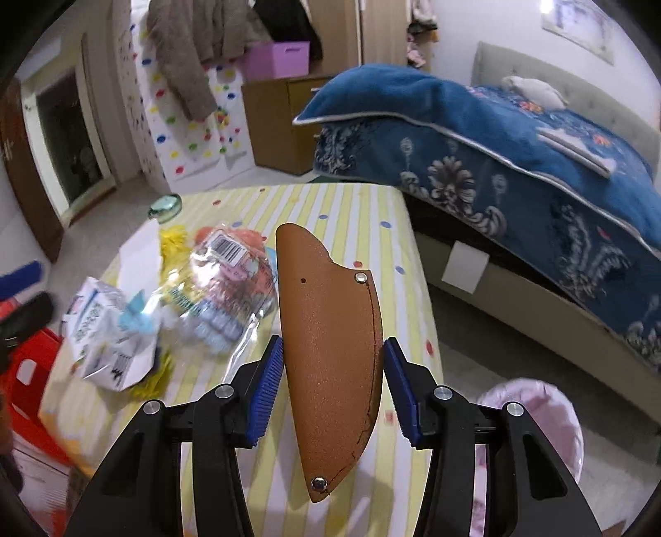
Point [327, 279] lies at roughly 13.5 cm from the camera.
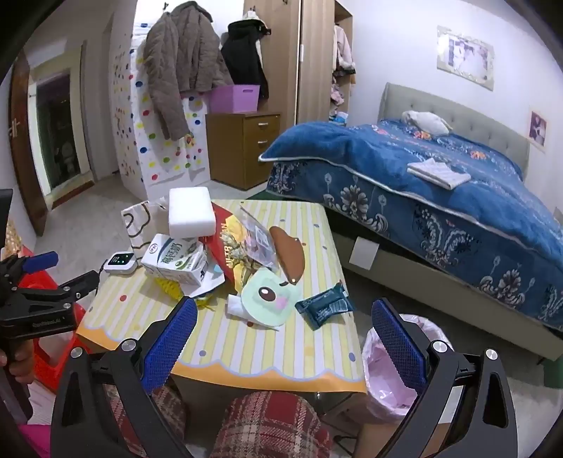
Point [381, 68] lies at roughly 172.7 cm from the camera.
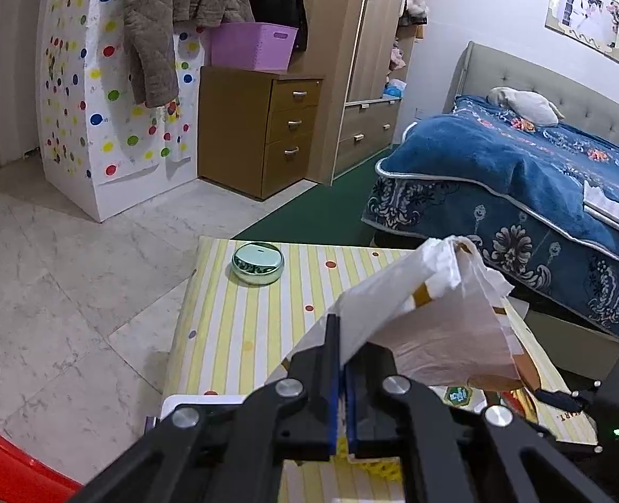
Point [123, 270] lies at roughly 100.7 cm from the camera.
